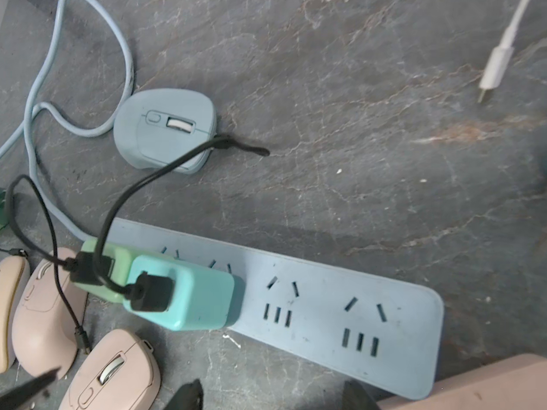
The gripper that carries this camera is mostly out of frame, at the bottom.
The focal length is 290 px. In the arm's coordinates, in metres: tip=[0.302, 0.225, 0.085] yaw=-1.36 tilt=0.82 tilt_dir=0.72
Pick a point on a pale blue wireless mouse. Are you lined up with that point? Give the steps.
Pale blue wireless mouse: pixel (165, 120)
Going straight down, the gripper lands at: (319, 369)
Error right in the image ≈ -0.109 m
Error up in the image ≈ 0.148 m
Image right, in the arm's axes = (cos(yaw), sin(yaw)) = (cos(-1.36), sin(-1.36)) = (0.209, -0.978)
Image up, in the arm's axes = (-sin(yaw), cos(yaw)) = (0.978, 0.209)
Move = error right × image right + error up × image up = -0.109 × (0.209, -0.978) + 0.148 × (0.978, 0.209) = (0.122, 0.138) m
Target = tip + move = (0.302, 0.225) + (0.122, 0.138) = (0.424, 0.363) m
Distance to move = √(0.122² + 0.138²) = 0.184 m
Lined up (within 0.02 m)? 0.184 ≥ 0.02, so no
